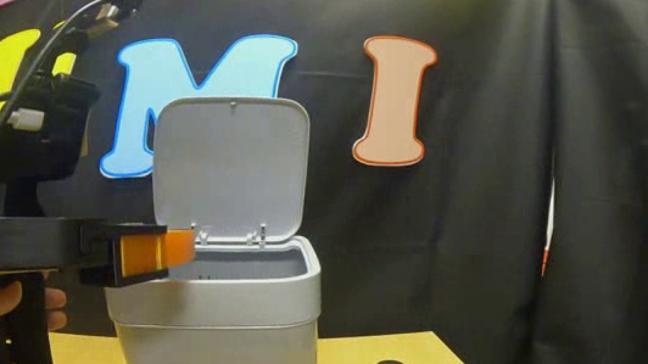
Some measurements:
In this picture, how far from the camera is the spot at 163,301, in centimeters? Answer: 28.3 centimeters
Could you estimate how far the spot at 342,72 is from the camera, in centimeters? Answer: 73.2 centimeters
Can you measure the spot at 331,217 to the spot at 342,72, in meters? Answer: 0.324 meters
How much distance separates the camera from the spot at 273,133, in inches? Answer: 18.5 inches
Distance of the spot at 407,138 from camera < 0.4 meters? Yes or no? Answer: No
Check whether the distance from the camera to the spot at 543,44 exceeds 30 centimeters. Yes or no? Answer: Yes
